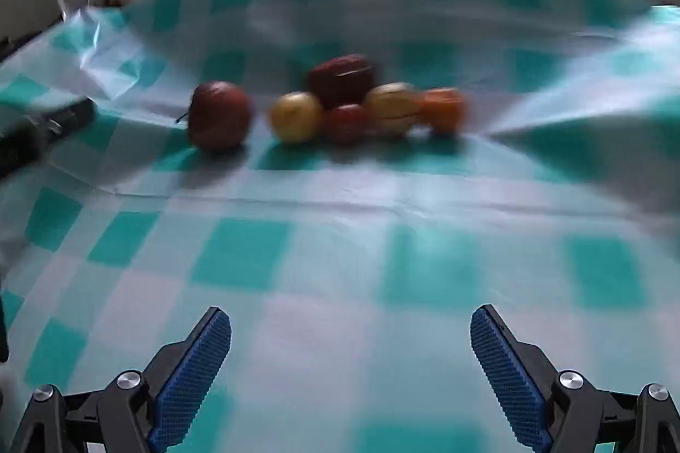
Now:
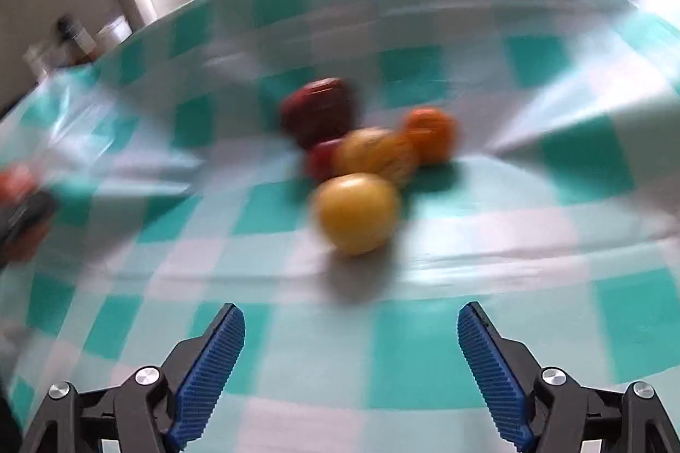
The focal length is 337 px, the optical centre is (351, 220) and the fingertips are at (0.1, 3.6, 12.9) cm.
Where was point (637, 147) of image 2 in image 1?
[613, 147]
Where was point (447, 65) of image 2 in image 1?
[458, 61]
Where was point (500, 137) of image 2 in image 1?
[496, 125]
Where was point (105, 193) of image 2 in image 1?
[127, 123]
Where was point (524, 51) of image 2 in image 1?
[528, 59]
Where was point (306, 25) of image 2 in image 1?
[339, 7]
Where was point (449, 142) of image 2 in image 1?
[454, 122]
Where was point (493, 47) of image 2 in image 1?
[501, 52]
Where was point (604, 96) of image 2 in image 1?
[590, 105]
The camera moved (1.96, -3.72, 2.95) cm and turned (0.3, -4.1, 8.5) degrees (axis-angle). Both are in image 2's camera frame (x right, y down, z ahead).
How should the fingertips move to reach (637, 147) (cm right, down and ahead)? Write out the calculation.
In image 1: (613, 147)
Lens distortion: too large to triangulate
Depth ≈ 15.0 cm
Right of the camera ≈ 17.8 cm
Down from the camera ≈ -4.5 cm
From the fingertips = (right, down, depth) − fingertips = (17.8, -4.5, 15.0) − (0.1, 3.6, 12.9) = (17.7, -8.1, 2.1) cm
Between the fingers? no
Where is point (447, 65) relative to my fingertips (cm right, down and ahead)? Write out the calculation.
In image 1: (458, 61)
Lens distortion: too large to triangulate
Depth ≈ 24.9 cm
Right of the camera ≈ 7.8 cm
Down from the camera ≈ -12.7 cm
From the fingertips = (right, down, depth) − fingertips = (7.8, -12.7, 24.9) − (0.1, 3.6, 12.9) = (7.7, -16.3, 12.0) cm
Between the fingers? no
